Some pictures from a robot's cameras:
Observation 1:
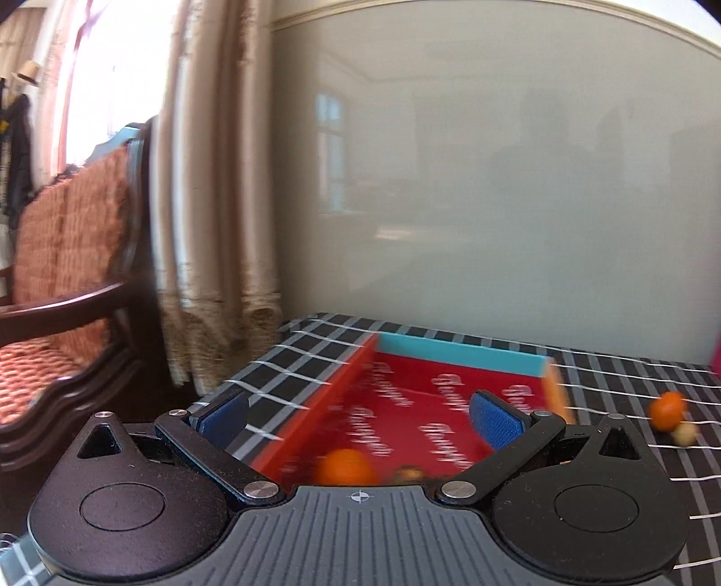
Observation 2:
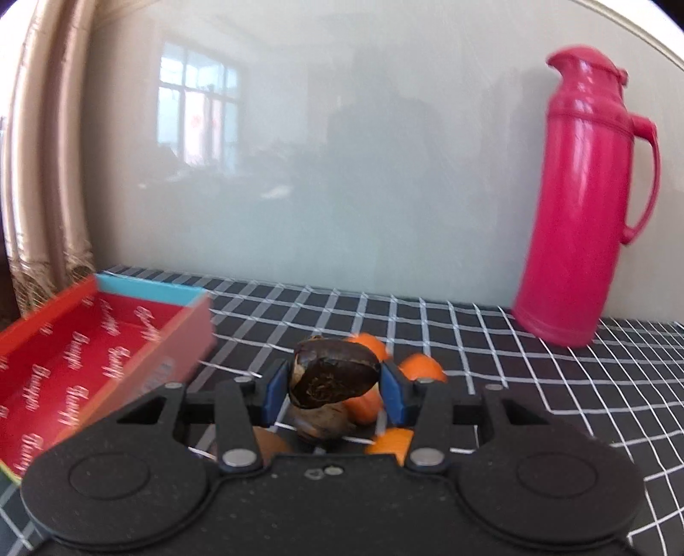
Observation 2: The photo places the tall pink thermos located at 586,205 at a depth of 27.2 cm.
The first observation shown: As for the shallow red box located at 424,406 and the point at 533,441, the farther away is the shallow red box located at 424,406.
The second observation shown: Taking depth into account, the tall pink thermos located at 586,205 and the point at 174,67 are 64.0 cm apart.
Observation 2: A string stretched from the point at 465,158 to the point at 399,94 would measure 12.5 cm.
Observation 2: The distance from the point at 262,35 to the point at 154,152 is 26.8 cm.
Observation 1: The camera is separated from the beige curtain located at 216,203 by 47.7 cm.
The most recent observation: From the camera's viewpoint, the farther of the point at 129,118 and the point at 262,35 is the point at 129,118.
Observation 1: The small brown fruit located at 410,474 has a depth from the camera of 18.7 cm.
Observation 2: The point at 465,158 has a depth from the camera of 38.3 cm.
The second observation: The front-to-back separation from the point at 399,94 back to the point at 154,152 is 8.8 cm.
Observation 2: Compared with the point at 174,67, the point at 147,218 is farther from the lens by 11.3 cm.
